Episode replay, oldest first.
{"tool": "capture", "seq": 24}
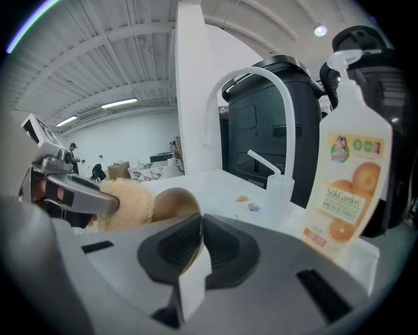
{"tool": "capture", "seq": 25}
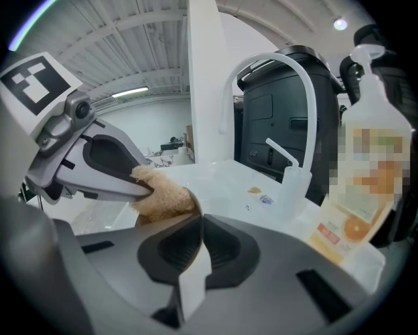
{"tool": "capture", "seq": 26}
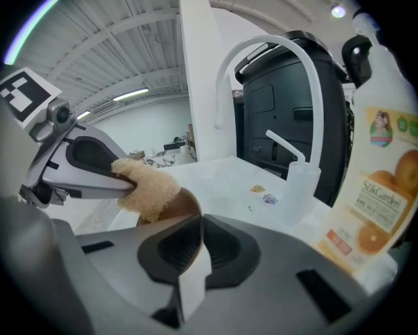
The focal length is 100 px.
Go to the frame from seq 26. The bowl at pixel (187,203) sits 130mm from the camera.
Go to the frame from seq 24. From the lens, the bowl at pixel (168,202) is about 142mm away.
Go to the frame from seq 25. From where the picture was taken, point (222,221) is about 88mm away.
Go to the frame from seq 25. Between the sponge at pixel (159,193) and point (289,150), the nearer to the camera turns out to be the sponge at pixel (159,193).
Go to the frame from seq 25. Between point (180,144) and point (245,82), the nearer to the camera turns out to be point (245,82).
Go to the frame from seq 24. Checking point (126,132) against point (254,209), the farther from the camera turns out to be point (126,132).
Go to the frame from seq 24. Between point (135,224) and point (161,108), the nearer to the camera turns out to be point (135,224).
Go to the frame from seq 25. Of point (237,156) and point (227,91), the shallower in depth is point (227,91).
